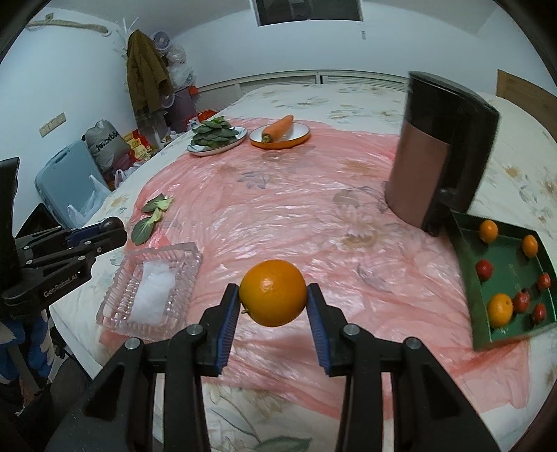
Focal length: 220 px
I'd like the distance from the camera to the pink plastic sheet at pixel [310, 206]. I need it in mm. 340 millimetres
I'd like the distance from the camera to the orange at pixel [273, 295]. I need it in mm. 102 millimetres
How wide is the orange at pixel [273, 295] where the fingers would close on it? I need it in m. 0.035 metres
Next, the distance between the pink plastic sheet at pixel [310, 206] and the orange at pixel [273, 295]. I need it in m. 0.256 metres
